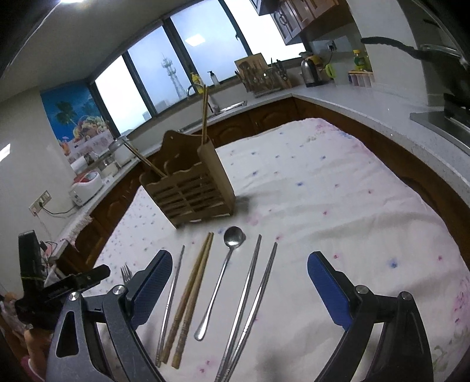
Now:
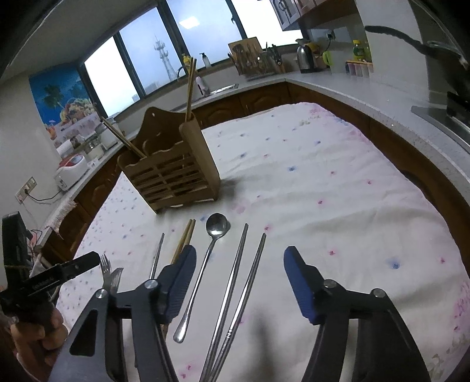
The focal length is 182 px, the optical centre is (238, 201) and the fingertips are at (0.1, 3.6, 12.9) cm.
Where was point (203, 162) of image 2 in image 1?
[219, 181]
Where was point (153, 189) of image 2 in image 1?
[174, 206]
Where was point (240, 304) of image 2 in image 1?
[255, 304]
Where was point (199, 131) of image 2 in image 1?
[214, 152]
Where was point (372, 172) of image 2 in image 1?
[372, 181]
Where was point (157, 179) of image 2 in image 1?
[178, 196]
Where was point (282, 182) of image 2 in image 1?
[291, 196]
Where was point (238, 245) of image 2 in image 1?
[253, 254]
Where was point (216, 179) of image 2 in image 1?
[231, 195]
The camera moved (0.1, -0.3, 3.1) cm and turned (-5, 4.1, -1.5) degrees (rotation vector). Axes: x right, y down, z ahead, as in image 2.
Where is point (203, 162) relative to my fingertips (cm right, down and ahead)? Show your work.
Same point in image 1: (219, 181)
Lens distortion: small
Corrected for the turn = (219, 181) rotated by (5, -4.1, 1.5) degrees = (206, 164)
Shift in x = 206 - 203 = 3 px, too small to triangulate
Depth by eye: about 28.3 cm
Right of the camera: about -5.7 cm
Down from the camera: about -6.2 cm
From the fingertips = (right, down, depth) - fingertips = (-5.7, -6.2, 28.3) - (0.1, 3.6, 12.9) = (-5.8, -9.8, 15.4) cm
Between the fingers? no
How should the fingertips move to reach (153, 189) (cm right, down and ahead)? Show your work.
Same point in image 1: (174, 206)
Lens distortion: small
Corrected for the turn = (174, 206) rotated by (5, -4.1, 1.5) degrees = (159, 188)
Shift in x = 159 - 153 = 6 px, too small to triangulate
Depth by eye: about 30.3 cm
Right of the camera: about -15.3 cm
Down from the camera: about -2.1 cm
From the fingertips = (right, down, depth) - fingertips = (-15.3, -2.1, 30.3) - (0.1, 3.6, 12.9) = (-15.4, -5.7, 17.4) cm
Between the fingers? no
